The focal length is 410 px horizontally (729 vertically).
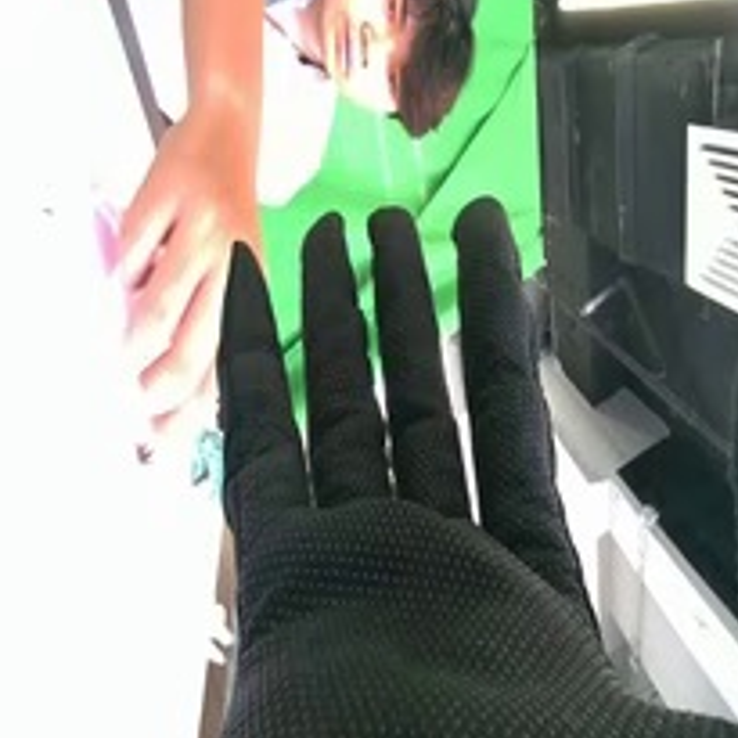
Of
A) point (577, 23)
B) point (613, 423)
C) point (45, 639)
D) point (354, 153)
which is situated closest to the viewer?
point (45, 639)

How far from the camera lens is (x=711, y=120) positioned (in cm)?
141.8

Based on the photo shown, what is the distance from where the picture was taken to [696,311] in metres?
1.900

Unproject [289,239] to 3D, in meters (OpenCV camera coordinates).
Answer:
(-0.263, -0.244, 1.360)

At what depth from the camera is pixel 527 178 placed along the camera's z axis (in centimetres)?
144.2

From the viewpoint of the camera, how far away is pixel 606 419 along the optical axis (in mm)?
2751

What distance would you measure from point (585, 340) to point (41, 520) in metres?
3.078

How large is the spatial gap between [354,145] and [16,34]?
3.679ft

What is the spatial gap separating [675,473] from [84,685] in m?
3.006

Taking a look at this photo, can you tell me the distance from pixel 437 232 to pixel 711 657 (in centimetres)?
196.1

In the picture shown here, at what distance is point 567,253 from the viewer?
2604mm

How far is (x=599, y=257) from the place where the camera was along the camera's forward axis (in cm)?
236.3

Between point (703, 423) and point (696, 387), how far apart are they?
111mm

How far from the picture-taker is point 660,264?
5.634ft

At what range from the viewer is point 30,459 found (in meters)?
0.200

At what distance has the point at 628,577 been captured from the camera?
249.2 centimetres

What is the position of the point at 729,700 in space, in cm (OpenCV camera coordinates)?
(179.8, 93.1, 198.0)

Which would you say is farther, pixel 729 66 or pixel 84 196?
pixel 729 66

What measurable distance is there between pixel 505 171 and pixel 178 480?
134.6 centimetres

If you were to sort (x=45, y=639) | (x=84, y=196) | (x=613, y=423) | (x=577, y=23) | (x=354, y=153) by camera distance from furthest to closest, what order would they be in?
(x=613, y=423)
(x=577, y=23)
(x=354, y=153)
(x=84, y=196)
(x=45, y=639)

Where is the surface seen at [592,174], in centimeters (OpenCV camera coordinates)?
(111.0, -54.4, 196.5)

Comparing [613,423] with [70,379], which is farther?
[613,423]

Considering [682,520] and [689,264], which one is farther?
[682,520]
